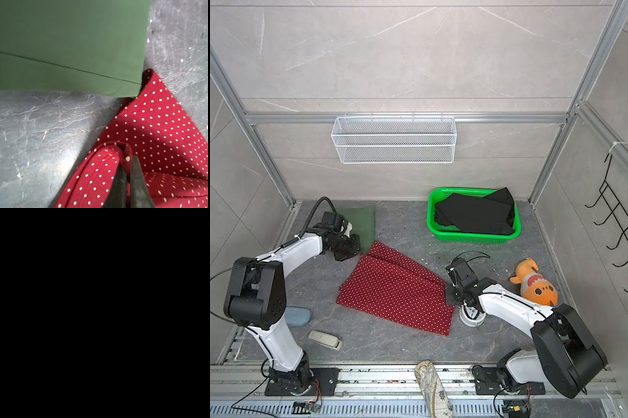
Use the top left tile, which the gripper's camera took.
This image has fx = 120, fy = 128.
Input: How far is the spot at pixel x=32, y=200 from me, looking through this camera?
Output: Around 147 millimetres.
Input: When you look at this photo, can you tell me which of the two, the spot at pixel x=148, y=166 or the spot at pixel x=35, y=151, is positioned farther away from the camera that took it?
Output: I'd go with the spot at pixel x=148, y=166.
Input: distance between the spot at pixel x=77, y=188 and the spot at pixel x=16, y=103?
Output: roughly 105 millimetres
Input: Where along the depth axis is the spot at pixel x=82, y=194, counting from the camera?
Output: Approximately 146 millimetres.
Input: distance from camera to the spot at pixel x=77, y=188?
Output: The spot at pixel x=77, y=188 sits about 145 millimetres away.
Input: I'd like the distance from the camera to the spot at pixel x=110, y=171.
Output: Around 145 millimetres.
